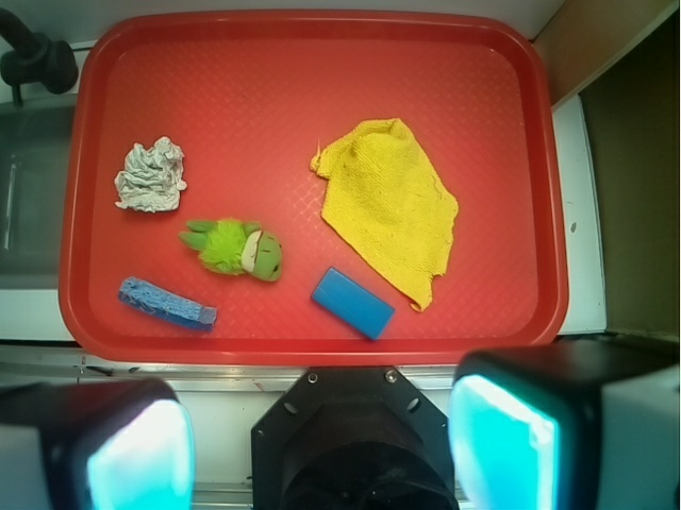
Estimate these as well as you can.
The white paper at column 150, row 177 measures 0.051 metres across.
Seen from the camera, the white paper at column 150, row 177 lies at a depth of 0.278 metres.
